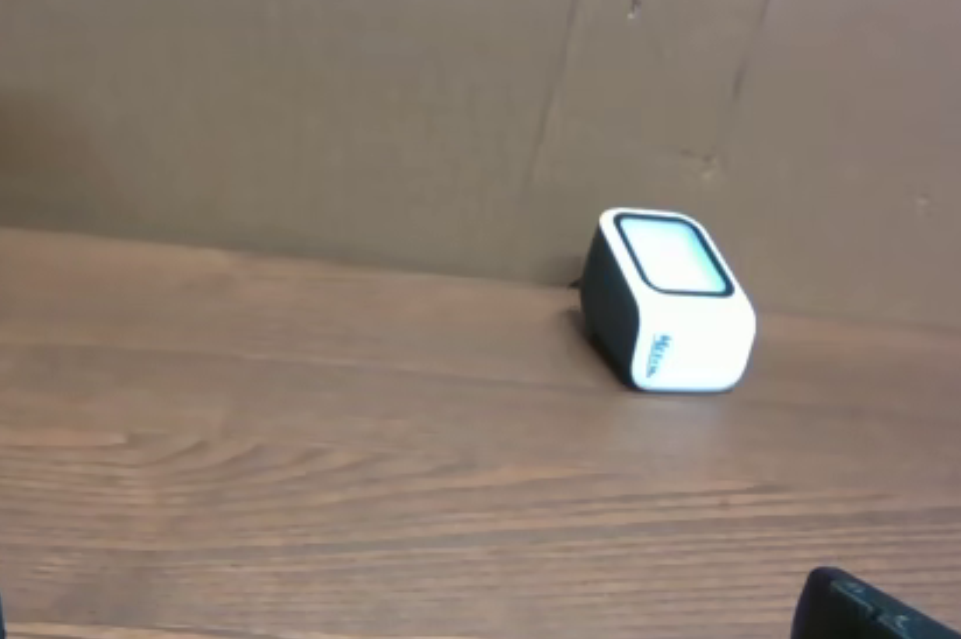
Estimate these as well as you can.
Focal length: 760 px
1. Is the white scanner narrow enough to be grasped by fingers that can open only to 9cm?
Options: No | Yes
No
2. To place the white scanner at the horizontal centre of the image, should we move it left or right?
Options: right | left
left
